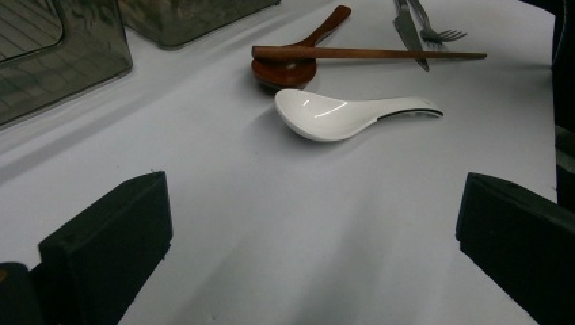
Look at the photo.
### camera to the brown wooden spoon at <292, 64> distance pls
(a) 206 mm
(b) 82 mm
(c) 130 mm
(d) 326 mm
a

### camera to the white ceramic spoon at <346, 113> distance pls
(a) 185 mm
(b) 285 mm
a

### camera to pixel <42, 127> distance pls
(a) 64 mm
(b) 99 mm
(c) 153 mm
c

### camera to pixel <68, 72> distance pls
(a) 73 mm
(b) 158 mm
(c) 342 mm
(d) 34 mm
b

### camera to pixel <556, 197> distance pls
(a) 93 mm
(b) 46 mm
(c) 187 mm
c

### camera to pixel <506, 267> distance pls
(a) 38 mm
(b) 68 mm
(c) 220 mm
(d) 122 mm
b

